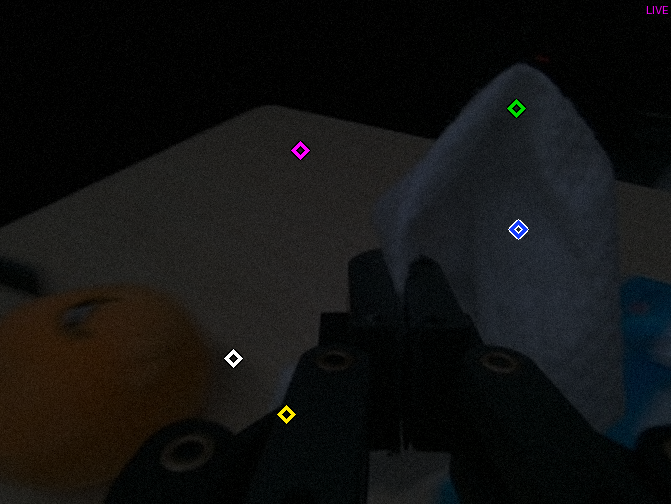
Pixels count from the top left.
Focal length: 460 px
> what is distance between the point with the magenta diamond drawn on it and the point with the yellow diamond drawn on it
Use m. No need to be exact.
0.57 m
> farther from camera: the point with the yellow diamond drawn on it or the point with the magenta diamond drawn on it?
the point with the magenta diamond drawn on it
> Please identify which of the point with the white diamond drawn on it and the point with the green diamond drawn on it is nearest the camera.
the point with the green diamond drawn on it
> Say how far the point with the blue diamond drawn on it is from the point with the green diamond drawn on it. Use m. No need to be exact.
0.03 m
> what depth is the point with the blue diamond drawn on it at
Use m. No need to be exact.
0.10 m
